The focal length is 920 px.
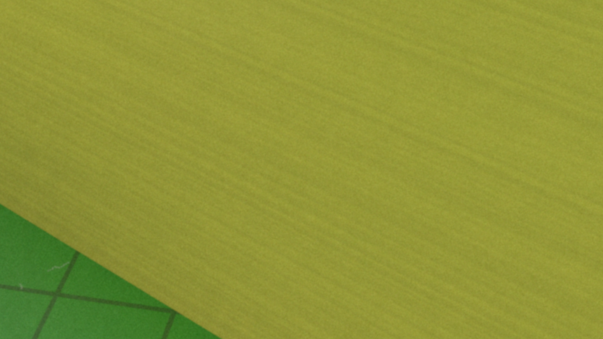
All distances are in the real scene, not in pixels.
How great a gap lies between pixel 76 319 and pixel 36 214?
64mm

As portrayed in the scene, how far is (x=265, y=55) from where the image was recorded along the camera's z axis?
0.277 metres

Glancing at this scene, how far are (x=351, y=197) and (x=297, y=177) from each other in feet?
0.070

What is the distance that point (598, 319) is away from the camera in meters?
0.253

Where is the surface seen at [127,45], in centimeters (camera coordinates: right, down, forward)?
(-6.0, -4.3, 31.7)

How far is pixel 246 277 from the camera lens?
354 millimetres

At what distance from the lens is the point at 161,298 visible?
408mm

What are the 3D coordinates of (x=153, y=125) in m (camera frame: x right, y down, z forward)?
(-0.054, -0.016, 0.335)

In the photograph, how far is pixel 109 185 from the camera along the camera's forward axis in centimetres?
37.9

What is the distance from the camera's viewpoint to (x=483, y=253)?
267 millimetres

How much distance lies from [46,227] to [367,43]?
244 mm

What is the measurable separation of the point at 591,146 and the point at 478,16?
0.042 metres

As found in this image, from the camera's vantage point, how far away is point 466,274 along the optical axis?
0.906ft

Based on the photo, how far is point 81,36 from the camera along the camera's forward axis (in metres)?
0.331

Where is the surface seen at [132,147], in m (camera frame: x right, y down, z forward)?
(-0.064, -0.008, 0.352)

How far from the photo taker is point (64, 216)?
422 mm
